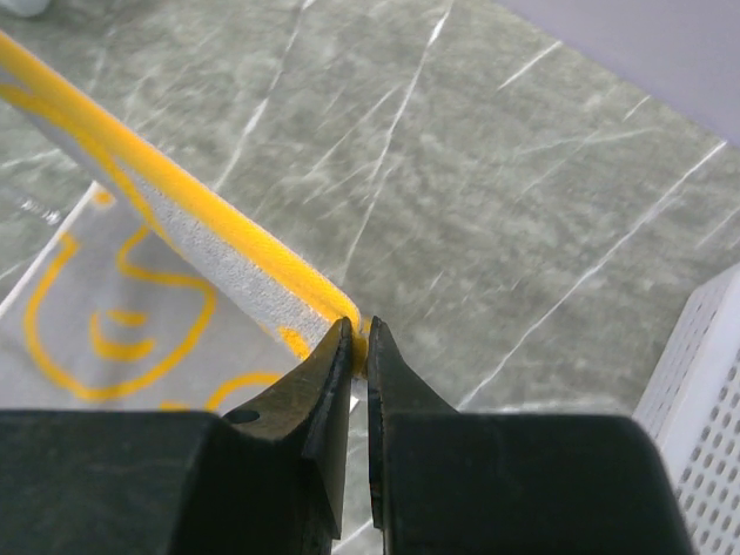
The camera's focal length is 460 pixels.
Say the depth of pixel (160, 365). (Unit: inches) 12.8 inches
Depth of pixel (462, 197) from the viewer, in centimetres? 34.2 centimetres
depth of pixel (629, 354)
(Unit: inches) 13.0 inches
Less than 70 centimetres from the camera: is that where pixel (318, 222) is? yes
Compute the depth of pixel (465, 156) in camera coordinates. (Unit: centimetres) 34.5 centimetres
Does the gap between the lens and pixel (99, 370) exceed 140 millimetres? yes
